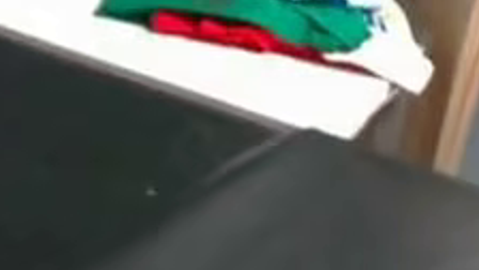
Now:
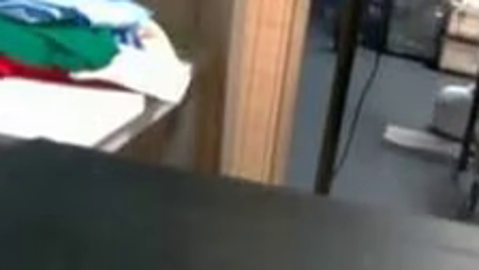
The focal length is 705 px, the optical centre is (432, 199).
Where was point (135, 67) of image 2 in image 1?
[382, 51]
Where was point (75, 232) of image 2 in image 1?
[369, 248]
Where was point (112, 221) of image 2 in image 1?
[399, 238]
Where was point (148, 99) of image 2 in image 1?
[392, 87]
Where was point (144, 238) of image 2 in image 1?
[434, 264]
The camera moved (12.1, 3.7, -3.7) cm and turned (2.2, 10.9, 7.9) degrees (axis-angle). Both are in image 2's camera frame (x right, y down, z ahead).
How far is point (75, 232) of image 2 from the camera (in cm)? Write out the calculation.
Match in image 1: (369, 248)
Lens distortion: small
With the camera's turn undone = (369, 248) rotated by (-2.2, -10.9, -7.9) degrees = (239, 296)
Disparity in x = 239 − 75 = 164 px
Pixels from centre = 239 − 432 = -193 px
Depth = (focal length × move right − pixels from centre × move ahead) ÷ disparity = (705 × 12.1 − (-193) × (-3.7)) ÷ 164 = (8530.5 − 714.1) ÷ 164 = 7816.4 ÷ 164 = 47.7 cm
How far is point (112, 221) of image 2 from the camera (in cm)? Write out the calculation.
Match in image 1: (399, 238)
Lens distortion: small
With the camera's turn undone = (399, 238) rotated by (-2.2, -10.9, -7.9) degrees = (270, 280)
Disparity in x = 270 − 112 = 158 px
Pixels from centre = 270 − 432 = -162 px
Depth = (focal length × move right − pixels from centre × move ahead) ÷ disparity = (705 × 12.1 − (-162) × (-3.7)) ÷ 158 = (8530.5 − 599.4) ÷ 158 = 7931.1 ÷ 158 = 50.2 cm
